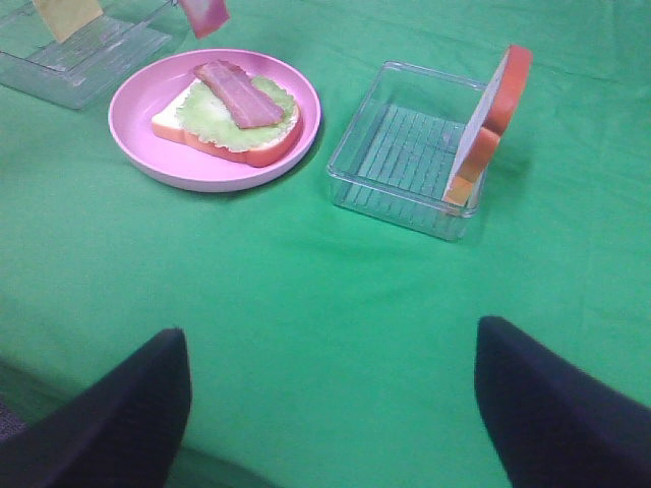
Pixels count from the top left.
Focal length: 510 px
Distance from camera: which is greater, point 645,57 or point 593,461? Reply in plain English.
Of point 645,57 and point 593,461, the more remote from the camera is point 645,57.

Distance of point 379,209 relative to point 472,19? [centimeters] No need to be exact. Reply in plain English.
The distance from point 472,19 to point 379,209 is 41 centimetres.

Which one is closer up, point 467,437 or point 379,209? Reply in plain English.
In the depth comparison of point 467,437 and point 379,209, the closer one is point 467,437.

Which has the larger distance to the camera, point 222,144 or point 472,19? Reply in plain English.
Between point 222,144 and point 472,19, the more distant from the lens is point 472,19.

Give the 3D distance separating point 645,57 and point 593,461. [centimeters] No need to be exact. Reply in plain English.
As the crow flies, point 645,57 to point 593,461 is 76 centimetres.

